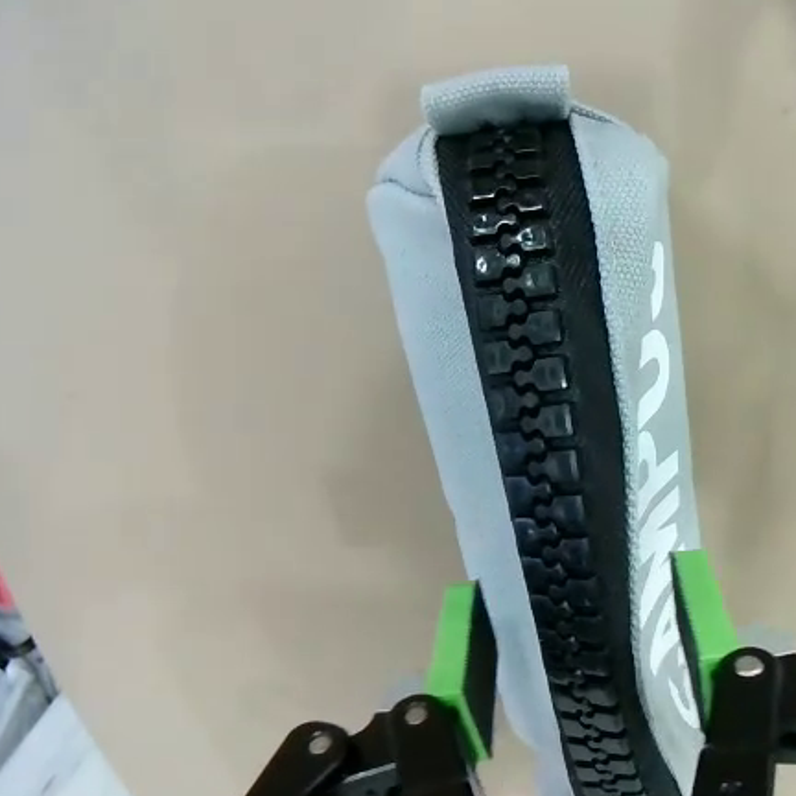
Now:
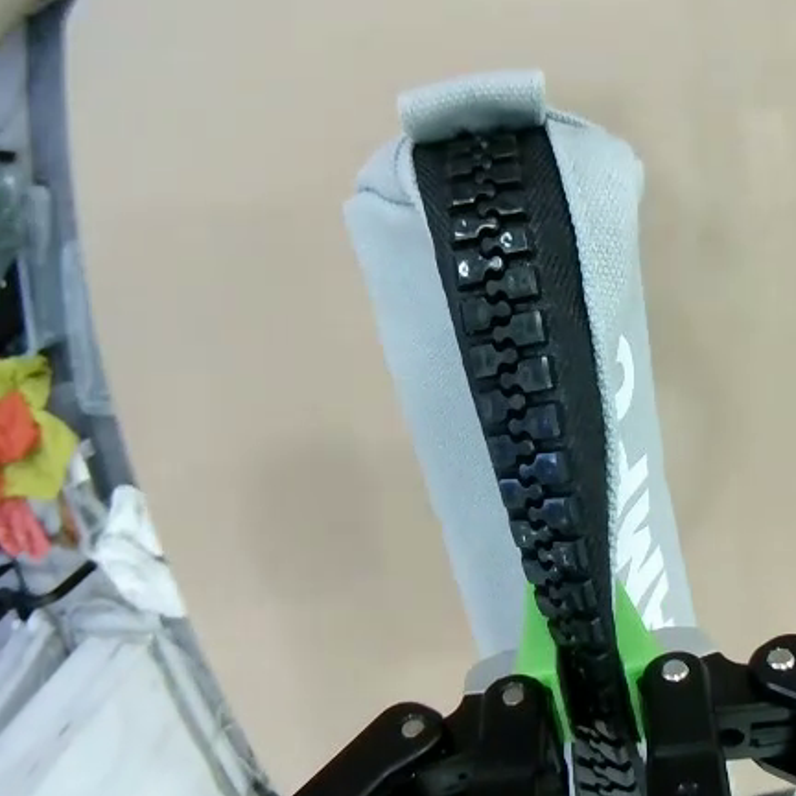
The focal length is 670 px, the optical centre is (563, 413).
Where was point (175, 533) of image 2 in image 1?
[74, 665]
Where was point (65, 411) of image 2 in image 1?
hidden
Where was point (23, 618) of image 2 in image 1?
[1, 666]
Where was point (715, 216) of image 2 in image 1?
[762, 230]
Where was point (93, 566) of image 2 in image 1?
hidden
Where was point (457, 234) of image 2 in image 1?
moved
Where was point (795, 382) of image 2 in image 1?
out of view
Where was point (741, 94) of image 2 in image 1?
[792, 48]
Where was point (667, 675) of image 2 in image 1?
on the gripper
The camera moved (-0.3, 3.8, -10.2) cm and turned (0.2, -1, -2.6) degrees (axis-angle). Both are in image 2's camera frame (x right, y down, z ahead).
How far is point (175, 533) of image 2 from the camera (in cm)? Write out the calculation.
In image 1: (74, 665)
Lens distortion: too large to triangulate
Estimated depth ≈ 34.5 cm
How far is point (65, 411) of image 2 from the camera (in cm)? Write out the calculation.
In image 1: hidden, so can't triangulate
Estimated depth ≈ 120.1 cm
